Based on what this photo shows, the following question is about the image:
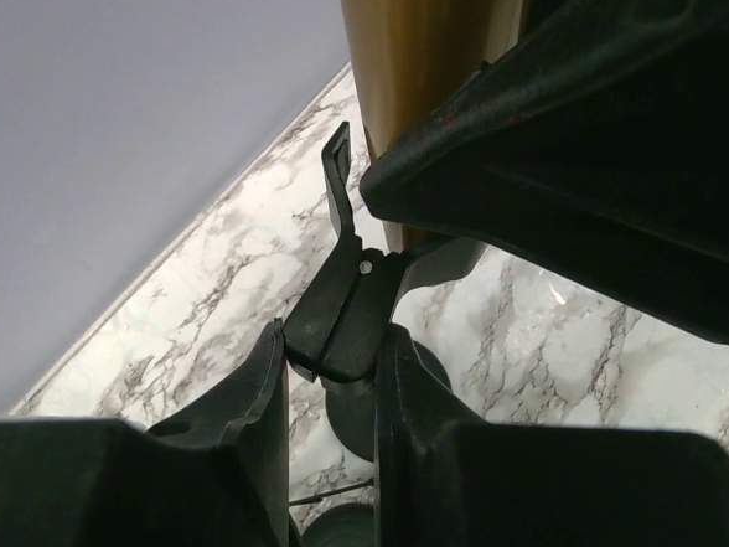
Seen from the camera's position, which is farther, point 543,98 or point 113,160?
point 113,160

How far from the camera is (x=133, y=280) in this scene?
53.1cm

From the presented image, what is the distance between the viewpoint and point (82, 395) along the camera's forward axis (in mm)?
503

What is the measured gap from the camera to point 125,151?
432 mm

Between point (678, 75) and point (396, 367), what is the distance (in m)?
0.072

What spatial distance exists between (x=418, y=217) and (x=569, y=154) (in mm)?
39

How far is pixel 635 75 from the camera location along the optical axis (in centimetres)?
5.4

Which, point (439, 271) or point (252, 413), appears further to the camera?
point (439, 271)

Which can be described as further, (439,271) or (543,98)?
(439,271)

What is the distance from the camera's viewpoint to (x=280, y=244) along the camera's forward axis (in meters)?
0.505

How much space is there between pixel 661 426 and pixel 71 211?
530 millimetres

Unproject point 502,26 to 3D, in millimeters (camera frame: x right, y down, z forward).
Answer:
(26, -46, 89)

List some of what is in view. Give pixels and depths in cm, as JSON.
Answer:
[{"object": "black stand clip", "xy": [342, 309], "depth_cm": 13.3}]

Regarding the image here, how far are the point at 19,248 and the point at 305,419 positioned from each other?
446mm

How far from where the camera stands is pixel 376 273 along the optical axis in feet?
0.458

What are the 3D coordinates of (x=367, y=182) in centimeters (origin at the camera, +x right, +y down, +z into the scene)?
(0.1, -2.0, 10.9)

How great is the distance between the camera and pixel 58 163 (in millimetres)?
393

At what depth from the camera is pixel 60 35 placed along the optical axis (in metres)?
0.336
